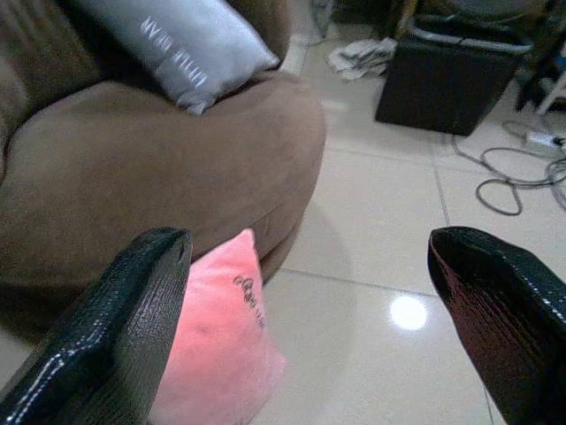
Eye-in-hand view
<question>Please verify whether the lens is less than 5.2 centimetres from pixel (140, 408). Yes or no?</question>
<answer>no</answer>
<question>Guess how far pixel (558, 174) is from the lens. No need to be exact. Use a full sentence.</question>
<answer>Pixel (558, 174) has a depth from the camera of 125 centimetres.</answer>
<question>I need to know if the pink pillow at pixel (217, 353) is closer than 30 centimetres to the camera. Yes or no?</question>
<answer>no</answer>
